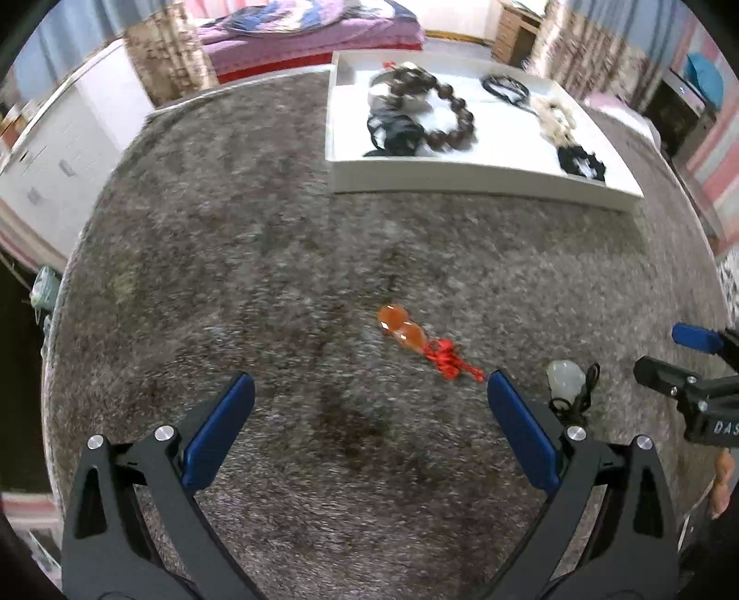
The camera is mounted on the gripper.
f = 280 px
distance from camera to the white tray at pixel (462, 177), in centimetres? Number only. 20
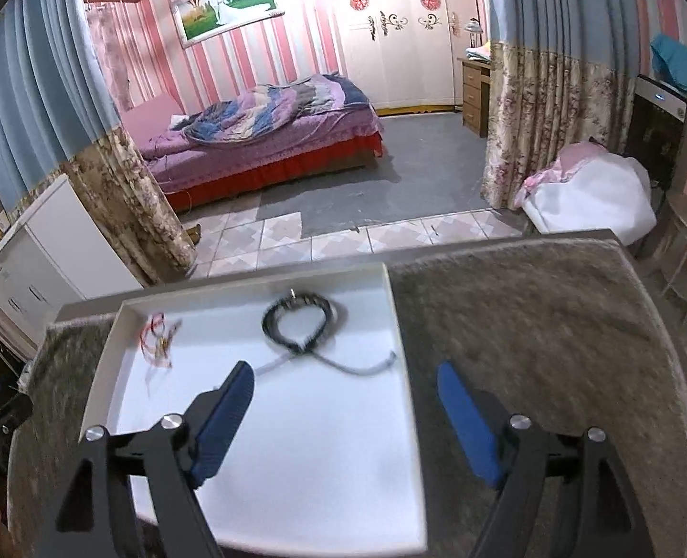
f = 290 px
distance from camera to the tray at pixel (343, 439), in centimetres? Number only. 21
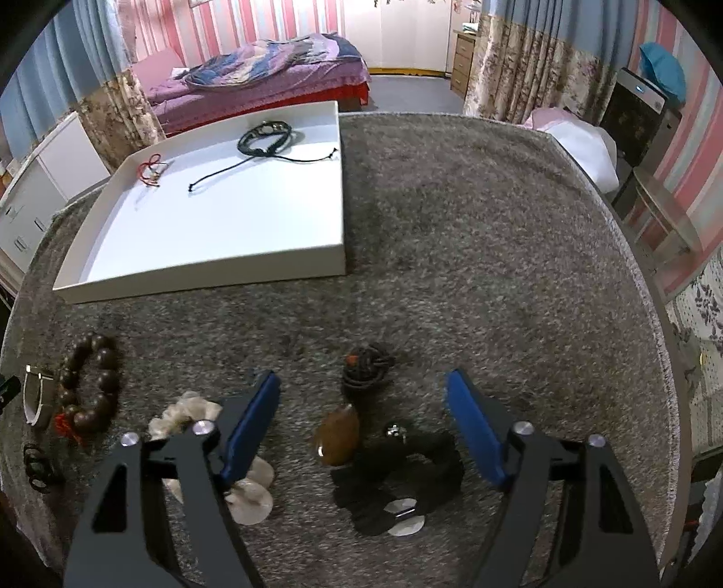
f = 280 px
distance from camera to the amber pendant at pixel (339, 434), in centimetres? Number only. 14
